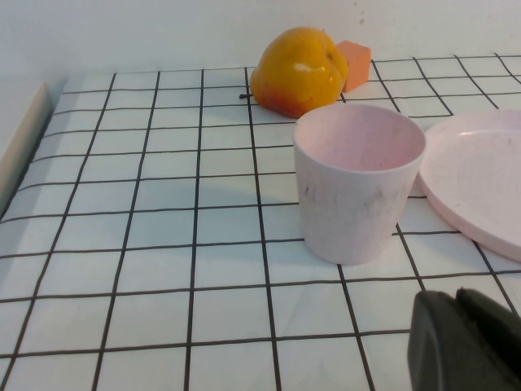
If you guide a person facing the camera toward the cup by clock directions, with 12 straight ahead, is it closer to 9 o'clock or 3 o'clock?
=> 9 o'clock
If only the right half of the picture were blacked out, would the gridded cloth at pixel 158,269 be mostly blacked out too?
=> no
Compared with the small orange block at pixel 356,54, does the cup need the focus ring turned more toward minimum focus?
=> yes
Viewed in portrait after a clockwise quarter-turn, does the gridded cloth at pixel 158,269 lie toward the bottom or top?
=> top
